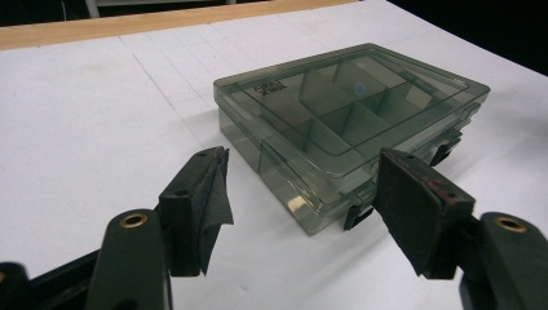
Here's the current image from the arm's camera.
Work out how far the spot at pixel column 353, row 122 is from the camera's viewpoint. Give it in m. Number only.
0.247

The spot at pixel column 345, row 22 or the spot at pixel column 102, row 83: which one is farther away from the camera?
spot at pixel column 345, row 22

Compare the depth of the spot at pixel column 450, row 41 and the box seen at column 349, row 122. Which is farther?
spot at pixel column 450, row 41

